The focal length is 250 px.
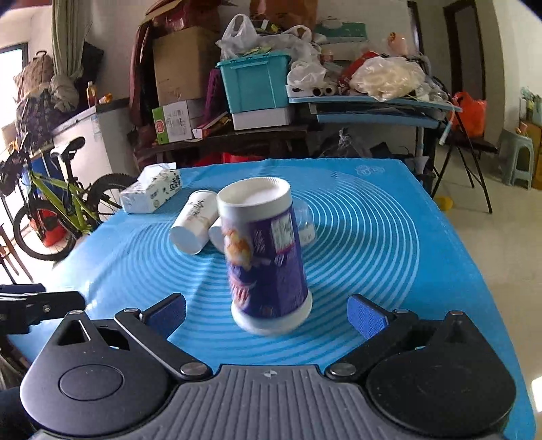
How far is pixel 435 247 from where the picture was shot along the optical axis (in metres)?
0.277

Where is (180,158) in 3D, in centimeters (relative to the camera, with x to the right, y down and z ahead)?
(-51.7, -46.7, 135.5)

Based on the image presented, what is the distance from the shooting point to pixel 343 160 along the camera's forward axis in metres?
0.600

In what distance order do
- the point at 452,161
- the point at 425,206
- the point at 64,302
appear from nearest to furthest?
the point at 64,302 → the point at 425,206 → the point at 452,161

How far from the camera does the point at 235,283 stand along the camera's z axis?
0.200m

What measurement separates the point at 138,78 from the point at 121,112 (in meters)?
0.256

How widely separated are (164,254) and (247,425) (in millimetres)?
335

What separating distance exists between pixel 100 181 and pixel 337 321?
0.933 meters

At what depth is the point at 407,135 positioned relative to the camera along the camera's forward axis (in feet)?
4.068

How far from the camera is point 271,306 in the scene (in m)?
0.199

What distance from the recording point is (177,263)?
320mm

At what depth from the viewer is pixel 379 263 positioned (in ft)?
0.889

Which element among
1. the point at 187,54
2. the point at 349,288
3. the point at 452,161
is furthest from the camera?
the point at 452,161

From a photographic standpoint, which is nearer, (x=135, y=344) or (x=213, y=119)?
(x=135, y=344)

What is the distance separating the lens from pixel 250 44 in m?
0.881

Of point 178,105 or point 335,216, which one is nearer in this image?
point 335,216

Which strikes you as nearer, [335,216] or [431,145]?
[335,216]

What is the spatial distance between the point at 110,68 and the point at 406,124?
78.30 inches

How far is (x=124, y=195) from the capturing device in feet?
1.514

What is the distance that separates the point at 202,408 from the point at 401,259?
0.933ft

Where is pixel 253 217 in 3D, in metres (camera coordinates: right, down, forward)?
(-0.011, -0.014, 0.165)

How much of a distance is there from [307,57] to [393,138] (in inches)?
26.02

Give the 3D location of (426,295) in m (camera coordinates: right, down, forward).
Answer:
(0.158, 0.058, 0.218)
